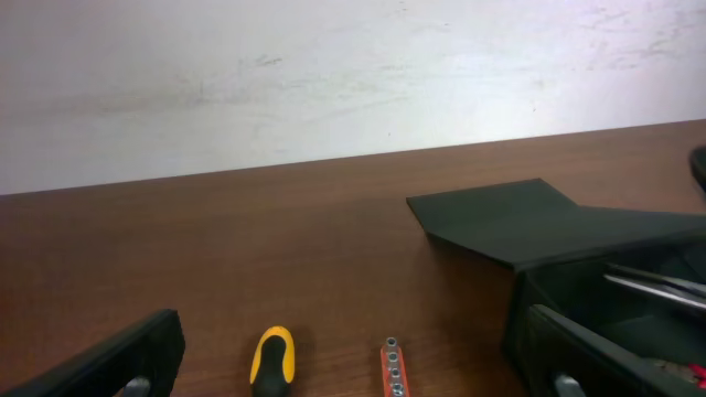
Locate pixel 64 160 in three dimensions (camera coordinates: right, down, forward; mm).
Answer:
(-455, -61, 556)

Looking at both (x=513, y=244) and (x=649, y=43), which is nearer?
(x=513, y=244)

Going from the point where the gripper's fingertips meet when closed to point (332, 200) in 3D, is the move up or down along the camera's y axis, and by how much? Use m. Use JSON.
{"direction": "up", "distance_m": 0.033}

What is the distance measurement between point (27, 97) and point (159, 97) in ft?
0.584

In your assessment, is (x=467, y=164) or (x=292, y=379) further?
(x=467, y=164)

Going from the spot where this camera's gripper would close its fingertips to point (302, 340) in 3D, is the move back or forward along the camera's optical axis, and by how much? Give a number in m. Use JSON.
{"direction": "forward", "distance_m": 0.203}

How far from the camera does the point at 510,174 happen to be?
53.5cm

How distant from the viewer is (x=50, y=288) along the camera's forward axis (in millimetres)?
370

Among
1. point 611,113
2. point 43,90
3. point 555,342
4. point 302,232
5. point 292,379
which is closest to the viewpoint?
point 555,342

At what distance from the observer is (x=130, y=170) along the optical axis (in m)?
0.579

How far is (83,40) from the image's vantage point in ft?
1.594

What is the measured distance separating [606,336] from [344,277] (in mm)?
227

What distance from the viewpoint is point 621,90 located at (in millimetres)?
640

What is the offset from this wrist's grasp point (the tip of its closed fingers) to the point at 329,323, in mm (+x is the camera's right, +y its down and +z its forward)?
(-21, 74, 216)

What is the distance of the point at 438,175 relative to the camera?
0.545 meters

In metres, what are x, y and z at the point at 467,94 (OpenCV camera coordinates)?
(0.191, -0.178, 0.603)

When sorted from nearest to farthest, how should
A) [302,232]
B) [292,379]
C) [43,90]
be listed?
1. [292,379]
2. [302,232]
3. [43,90]

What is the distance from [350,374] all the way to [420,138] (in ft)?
1.473

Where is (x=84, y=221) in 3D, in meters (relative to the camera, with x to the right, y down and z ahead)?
(-0.368, 0.029, 0.484)

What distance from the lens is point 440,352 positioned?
0.920 ft

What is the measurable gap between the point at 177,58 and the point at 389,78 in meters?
0.319

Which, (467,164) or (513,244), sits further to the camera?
(467,164)

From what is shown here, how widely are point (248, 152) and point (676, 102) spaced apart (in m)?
0.792

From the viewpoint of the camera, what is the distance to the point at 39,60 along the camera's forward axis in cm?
48.9

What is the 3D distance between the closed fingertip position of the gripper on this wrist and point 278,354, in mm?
183

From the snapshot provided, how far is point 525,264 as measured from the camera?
0.803ft

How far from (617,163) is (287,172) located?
20.35 inches
